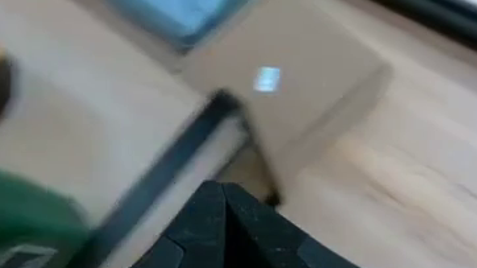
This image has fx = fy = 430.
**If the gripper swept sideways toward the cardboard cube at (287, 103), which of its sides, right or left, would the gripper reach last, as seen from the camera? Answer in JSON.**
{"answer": "right"}

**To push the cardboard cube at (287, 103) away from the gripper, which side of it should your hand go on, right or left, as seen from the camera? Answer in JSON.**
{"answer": "left"}

